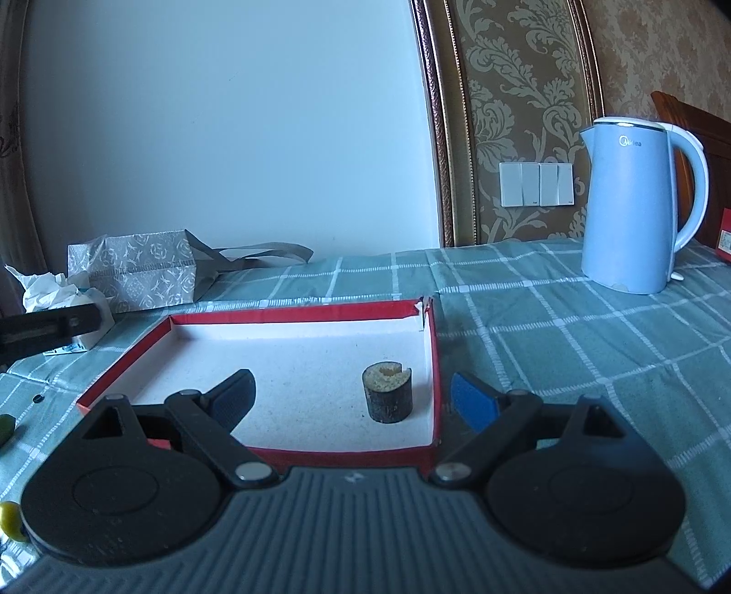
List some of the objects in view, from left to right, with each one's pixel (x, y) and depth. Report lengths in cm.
gray patterned paper bag: [137, 272], 48.2 cm
red and white box: [307, 364], 31.7 cm
white wall switch: [510, 177], 58.7 cm
white wall switch: [530, 171], 57.7 cm
white wall switch: [548, 175], 57.5 cm
white wall switch: [565, 184], 57.7 cm

